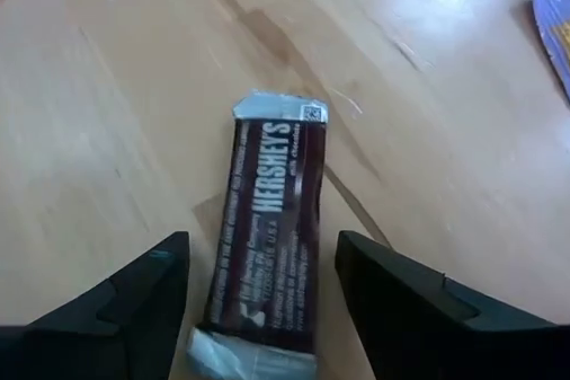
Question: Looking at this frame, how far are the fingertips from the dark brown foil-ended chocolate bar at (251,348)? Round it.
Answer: 0.03 m

